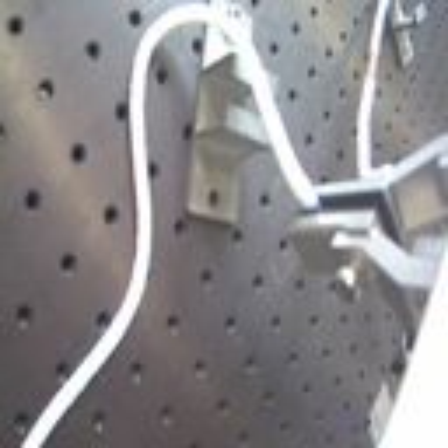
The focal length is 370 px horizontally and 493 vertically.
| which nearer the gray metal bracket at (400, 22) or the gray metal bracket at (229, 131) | the gray metal bracket at (229, 131) |
